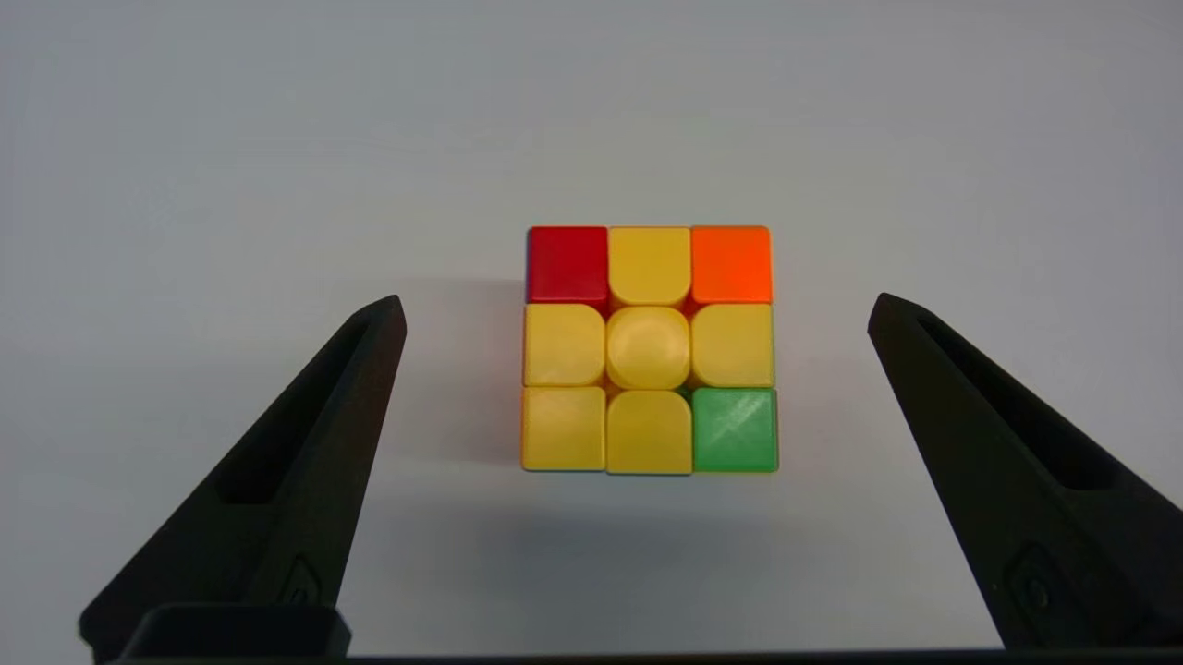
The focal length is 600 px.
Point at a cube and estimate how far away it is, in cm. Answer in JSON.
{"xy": [650, 349], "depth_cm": 13.8}
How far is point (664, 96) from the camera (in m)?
0.212
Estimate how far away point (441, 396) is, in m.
0.195
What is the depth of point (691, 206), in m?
0.205
